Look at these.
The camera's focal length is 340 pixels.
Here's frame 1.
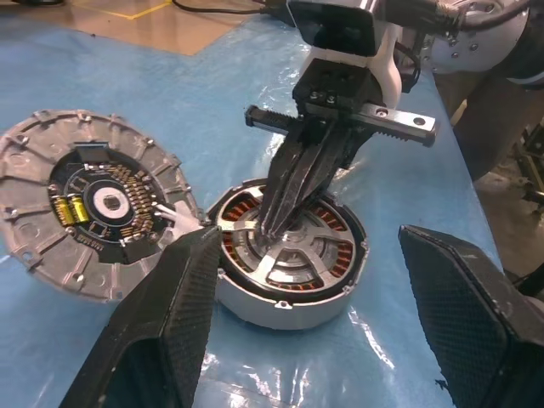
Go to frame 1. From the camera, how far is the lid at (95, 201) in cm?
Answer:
13.8 cm
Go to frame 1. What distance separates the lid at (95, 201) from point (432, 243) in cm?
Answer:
12.7 cm
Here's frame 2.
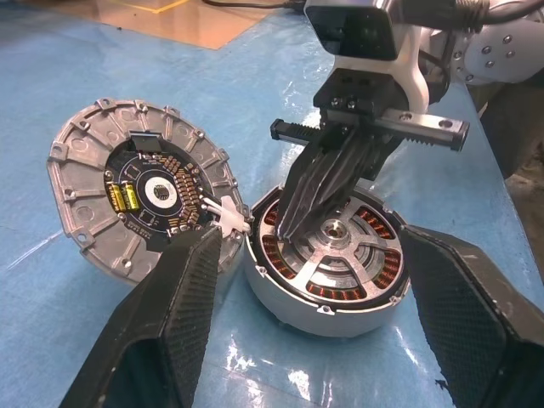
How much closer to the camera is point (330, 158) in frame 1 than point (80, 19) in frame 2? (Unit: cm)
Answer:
29.8 cm
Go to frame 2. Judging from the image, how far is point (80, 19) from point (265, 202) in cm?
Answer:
48.6 cm
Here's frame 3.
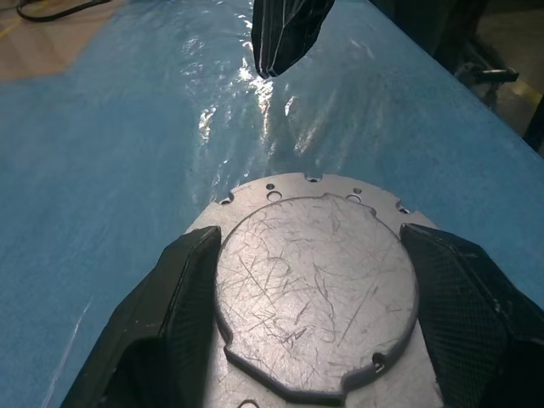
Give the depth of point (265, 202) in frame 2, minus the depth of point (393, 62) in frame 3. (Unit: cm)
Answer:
-8.5 cm
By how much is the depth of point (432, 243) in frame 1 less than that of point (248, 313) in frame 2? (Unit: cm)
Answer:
9.2 cm
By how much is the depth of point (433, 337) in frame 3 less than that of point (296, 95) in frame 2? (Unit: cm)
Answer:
29.2 cm
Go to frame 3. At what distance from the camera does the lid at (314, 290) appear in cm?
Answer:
8.9 cm
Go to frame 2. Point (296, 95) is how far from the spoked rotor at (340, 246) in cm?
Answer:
25.2 cm
